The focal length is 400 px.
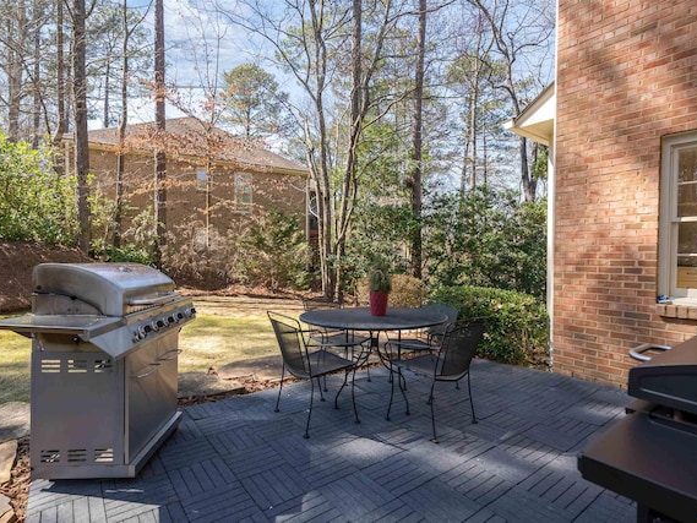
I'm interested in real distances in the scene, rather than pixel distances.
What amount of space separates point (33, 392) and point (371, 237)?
7.93 m

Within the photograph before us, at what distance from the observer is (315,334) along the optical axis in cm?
604

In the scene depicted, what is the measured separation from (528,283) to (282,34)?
7466 millimetres

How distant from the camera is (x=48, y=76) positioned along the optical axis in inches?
564

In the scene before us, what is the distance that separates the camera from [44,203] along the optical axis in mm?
9140

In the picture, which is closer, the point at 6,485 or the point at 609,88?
the point at 6,485

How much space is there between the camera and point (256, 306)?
967 centimetres

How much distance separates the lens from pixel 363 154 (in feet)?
34.5

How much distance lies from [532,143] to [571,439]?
606 inches

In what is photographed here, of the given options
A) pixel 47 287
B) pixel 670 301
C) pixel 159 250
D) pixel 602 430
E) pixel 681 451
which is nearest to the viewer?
pixel 681 451

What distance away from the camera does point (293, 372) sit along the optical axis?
332 centimetres

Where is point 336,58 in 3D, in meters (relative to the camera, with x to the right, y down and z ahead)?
(-0.29, -4.77, 9.50)

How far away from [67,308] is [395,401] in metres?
2.80

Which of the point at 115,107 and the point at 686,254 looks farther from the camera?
the point at 115,107

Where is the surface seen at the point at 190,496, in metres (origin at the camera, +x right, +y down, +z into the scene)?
(-0.91, 1.35, 2.30)

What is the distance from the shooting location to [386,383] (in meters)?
4.38

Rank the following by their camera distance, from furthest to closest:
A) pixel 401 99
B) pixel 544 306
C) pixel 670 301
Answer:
pixel 401 99, pixel 544 306, pixel 670 301

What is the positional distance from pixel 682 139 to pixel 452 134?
14095 mm

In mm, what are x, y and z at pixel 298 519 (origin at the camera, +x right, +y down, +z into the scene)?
(-266, 1361, 2127)

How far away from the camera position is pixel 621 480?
92cm

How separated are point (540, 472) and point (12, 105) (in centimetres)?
1392

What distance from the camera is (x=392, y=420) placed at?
3409 mm

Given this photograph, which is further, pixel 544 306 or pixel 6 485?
pixel 544 306
